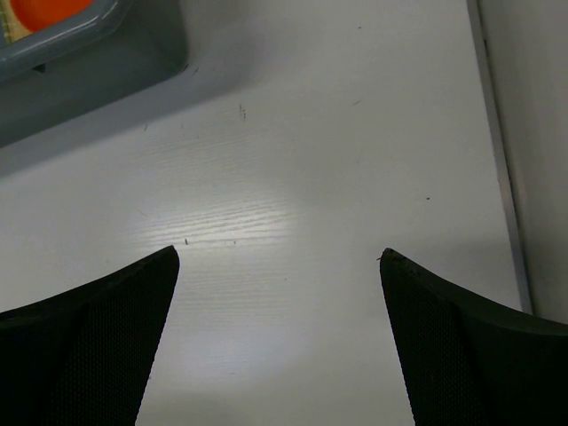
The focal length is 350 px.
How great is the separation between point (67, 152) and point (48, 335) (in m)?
0.430

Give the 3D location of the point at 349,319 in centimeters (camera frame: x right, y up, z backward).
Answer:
(5.5, -10.5, -33.7)

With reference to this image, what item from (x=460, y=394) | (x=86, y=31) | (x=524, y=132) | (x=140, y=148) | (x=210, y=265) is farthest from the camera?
(x=140, y=148)

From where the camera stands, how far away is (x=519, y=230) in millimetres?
308

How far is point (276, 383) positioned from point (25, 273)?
0.342m

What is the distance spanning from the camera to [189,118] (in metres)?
0.386

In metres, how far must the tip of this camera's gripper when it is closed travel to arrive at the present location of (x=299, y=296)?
0.211

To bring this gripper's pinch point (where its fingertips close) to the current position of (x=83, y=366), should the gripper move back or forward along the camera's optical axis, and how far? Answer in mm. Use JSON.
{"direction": "back", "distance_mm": 67}

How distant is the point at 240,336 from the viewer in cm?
36.2

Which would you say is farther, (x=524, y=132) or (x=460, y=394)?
(x=524, y=132)

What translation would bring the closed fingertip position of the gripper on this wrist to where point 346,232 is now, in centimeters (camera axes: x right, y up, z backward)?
(5.9, -0.3, -19.2)

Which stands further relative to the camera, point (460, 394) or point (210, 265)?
point (210, 265)

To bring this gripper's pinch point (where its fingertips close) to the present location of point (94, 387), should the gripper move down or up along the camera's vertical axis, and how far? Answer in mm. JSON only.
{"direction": "down", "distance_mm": 25}

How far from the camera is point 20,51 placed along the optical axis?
0.279m

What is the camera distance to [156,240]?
1.275 feet

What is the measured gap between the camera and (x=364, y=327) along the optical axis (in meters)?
0.333

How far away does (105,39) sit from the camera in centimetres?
29.1

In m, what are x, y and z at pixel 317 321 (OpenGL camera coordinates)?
(0.025, -0.110, -0.344)

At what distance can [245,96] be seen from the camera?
1.220ft

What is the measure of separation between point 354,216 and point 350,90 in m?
0.126

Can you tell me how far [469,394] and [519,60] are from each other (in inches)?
13.06

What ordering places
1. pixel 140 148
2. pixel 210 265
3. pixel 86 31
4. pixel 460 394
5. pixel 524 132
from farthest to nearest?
pixel 140 148, pixel 210 265, pixel 524 132, pixel 86 31, pixel 460 394

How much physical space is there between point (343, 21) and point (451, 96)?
13.2cm

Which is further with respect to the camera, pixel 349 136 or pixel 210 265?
pixel 210 265

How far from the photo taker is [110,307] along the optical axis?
94 mm

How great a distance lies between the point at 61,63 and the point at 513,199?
16.58 inches

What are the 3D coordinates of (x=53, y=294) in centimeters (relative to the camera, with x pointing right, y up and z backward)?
(-28.9, -10.2, -41.8)
